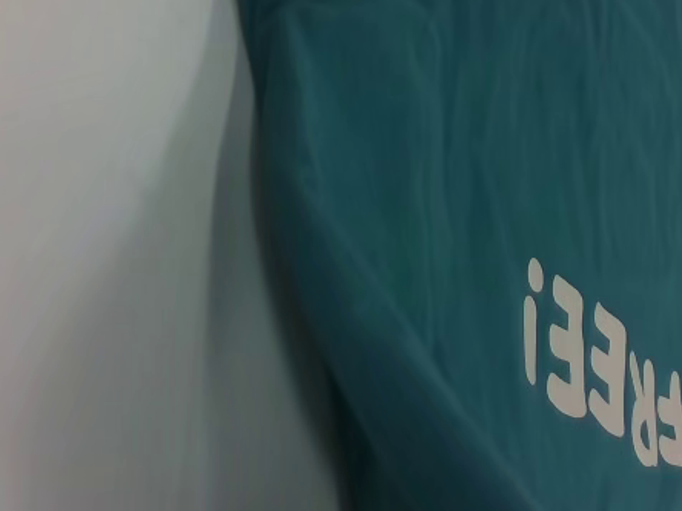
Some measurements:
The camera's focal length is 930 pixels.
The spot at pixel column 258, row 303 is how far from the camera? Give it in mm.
The spot at pixel column 258, row 303 sits about 231 millimeters away.
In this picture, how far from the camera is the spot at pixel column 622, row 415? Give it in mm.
The camera is 401 millimeters from the spot at pixel column 622, row 415.
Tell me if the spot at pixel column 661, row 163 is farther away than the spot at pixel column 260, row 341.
yes
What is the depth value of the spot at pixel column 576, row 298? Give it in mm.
It's roughly 383 millimeters from the lens.
